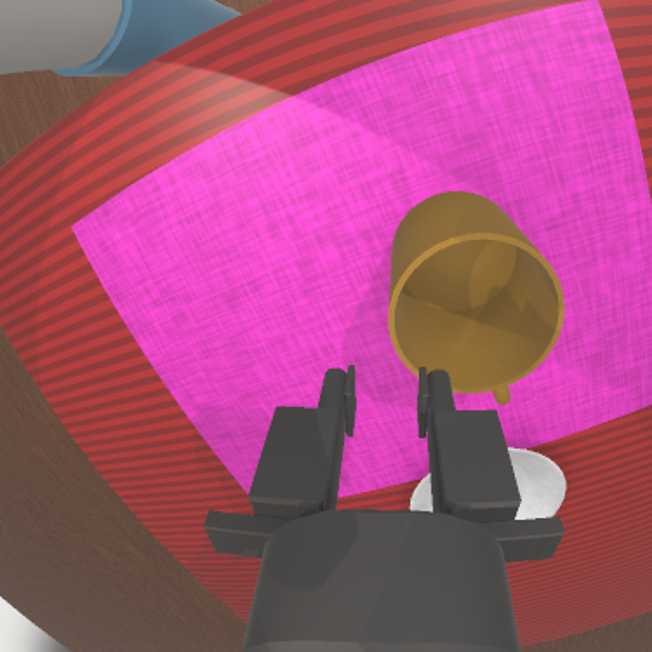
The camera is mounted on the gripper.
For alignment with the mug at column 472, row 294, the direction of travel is right.
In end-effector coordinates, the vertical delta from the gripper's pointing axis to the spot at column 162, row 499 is 11.5in down.
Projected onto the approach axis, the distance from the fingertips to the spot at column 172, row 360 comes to 6.2in.
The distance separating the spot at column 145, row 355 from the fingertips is 11.0in.
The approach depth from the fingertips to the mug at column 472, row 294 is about 5.9in.
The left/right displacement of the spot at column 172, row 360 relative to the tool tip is 7.1in to the left.
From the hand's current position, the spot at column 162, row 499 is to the left.
